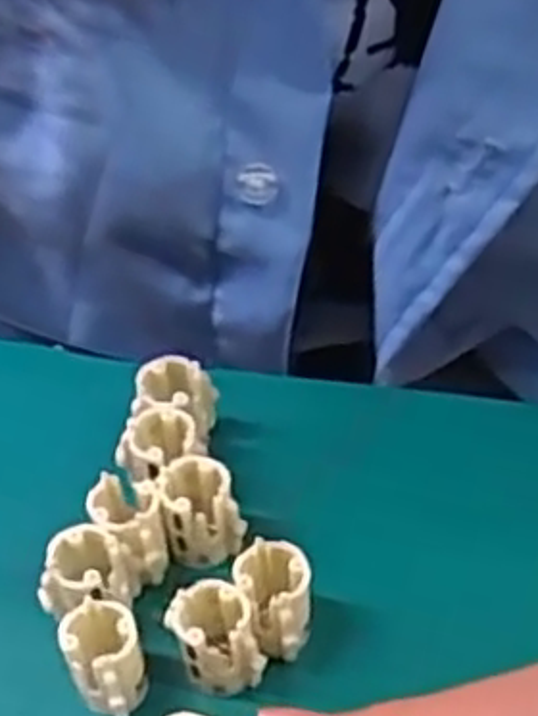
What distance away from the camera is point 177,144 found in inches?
12.51

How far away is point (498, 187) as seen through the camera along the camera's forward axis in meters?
0.305

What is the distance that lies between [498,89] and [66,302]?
167 mm

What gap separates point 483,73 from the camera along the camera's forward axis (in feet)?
0.947

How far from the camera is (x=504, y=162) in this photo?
30.1 cm

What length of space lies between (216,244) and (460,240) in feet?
0.229

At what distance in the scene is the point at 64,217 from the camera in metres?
0.345

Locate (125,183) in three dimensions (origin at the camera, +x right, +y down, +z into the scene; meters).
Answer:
(-0.041, -0.049, 0.328)

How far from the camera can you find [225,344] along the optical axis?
0.378 metres

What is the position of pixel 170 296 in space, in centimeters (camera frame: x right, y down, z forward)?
(-3.1, -1.9, 36.2)

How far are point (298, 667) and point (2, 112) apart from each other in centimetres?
18.6

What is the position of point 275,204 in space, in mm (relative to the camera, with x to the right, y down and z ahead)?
(1, -42, 324)

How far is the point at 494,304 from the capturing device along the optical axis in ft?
1.125

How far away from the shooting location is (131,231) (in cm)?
34.1

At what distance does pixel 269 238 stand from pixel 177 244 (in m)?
0.028

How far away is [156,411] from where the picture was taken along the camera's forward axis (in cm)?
24.1

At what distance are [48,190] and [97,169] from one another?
0.77 inches
